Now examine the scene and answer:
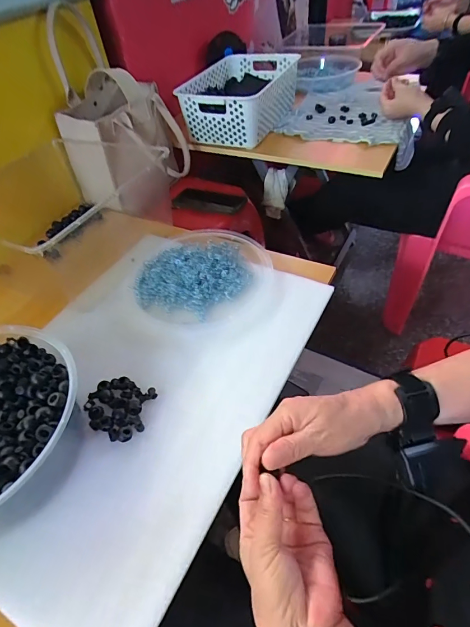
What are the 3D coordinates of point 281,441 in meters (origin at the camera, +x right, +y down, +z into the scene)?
(0.040, 0.109, 0.316)

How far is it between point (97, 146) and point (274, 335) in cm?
51.7

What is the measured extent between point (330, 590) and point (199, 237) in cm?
55.7

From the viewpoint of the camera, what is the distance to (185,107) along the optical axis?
2.689ft

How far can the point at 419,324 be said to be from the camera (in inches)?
42.26

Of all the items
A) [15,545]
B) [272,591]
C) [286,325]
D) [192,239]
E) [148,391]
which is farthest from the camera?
[192,239]

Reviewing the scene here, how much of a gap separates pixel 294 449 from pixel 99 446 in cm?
25.7

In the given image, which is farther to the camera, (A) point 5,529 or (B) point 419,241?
(B) point 419,241

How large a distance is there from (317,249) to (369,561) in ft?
3.340

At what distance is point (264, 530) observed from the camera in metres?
0.294

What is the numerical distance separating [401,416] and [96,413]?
1.177 ft

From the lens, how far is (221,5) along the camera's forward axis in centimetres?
100.9

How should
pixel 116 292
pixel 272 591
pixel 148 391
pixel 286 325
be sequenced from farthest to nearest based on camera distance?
pixel 116 292 > pixel 286 325 > pixel 148 391 > pixel 272 591

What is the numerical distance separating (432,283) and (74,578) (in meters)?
1.152

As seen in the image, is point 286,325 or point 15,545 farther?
point 286,325

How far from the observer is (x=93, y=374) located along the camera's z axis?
20.07 inches

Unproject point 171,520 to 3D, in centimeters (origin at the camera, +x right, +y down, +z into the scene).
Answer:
(-6.7, 22.0, 39.5)

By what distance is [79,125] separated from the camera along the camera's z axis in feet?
2.358

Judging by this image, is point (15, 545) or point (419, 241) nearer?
point (15, 545)

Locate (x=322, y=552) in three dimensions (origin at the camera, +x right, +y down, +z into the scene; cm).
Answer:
(7.1, 19.5, 30.2)

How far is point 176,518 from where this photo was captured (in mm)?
396

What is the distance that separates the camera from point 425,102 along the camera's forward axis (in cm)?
73.2

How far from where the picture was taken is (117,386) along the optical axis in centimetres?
49.8
